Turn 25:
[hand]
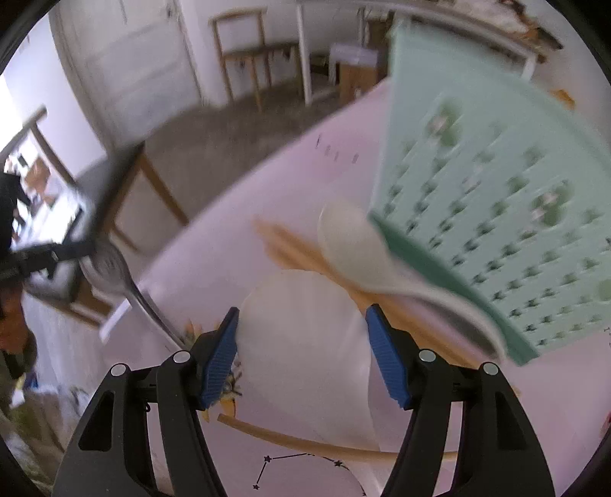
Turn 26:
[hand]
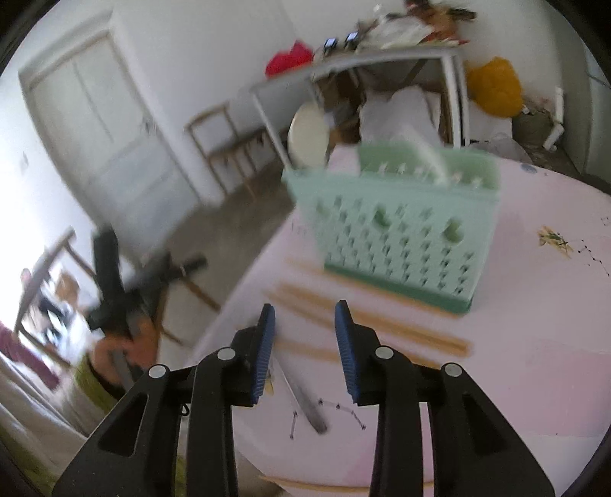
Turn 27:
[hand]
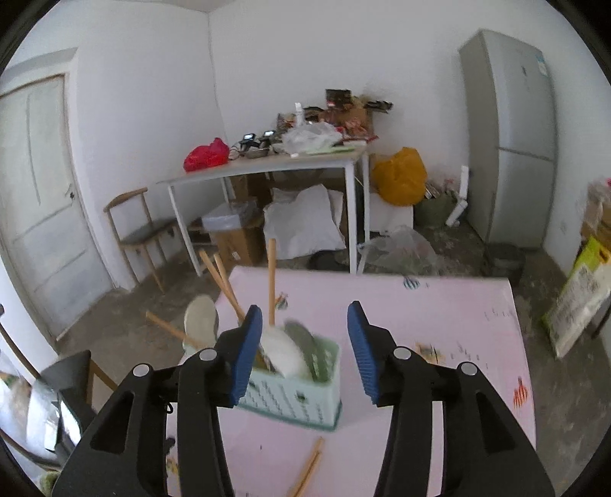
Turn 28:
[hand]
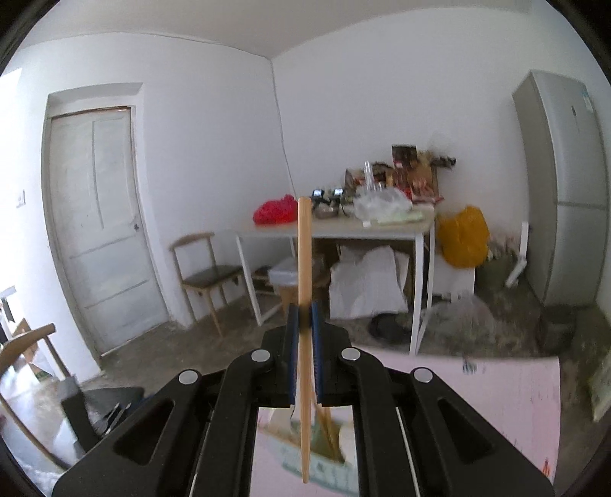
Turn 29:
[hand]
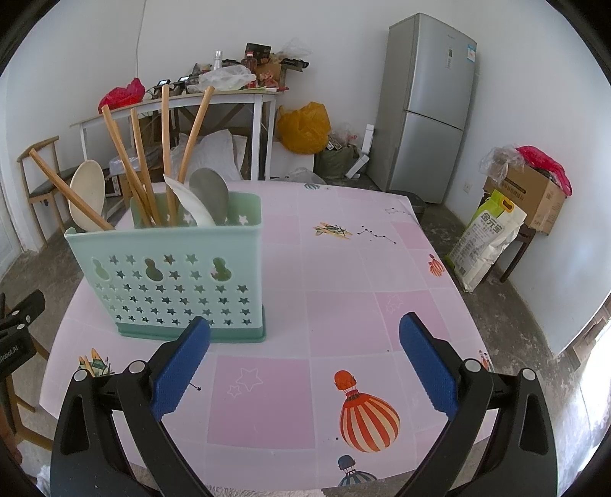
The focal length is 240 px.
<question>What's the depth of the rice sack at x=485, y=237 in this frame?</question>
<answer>approx. 0.900 meters</answer>
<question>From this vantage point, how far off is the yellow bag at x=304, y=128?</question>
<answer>approx. 1.553 meters</answer>
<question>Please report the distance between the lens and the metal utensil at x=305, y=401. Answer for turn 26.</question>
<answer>approx. 0.188 meters</answer>
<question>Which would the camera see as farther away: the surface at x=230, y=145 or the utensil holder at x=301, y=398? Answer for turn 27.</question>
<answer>the surface at x=230, y=145</answer>
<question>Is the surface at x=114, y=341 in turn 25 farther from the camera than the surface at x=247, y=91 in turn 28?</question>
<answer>no</answer>
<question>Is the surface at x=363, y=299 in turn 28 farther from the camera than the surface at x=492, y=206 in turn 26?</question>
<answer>yes</answer>
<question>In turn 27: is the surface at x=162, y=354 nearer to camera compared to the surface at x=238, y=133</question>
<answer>yes</answer>
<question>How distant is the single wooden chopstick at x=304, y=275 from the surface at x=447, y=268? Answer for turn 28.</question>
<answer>approx. 1.691 meters</answer>
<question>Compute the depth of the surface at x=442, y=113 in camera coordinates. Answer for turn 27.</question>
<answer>approx. 1.482 meters</answer>
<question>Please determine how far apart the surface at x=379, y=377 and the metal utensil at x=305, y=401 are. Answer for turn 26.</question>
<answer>approx. 0.156 meters</answer>
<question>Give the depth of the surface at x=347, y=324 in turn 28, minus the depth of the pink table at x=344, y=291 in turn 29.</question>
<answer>1.174 meters</answer>
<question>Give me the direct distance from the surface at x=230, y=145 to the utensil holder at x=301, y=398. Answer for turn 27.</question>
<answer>approx. 2.640 meters</answer>
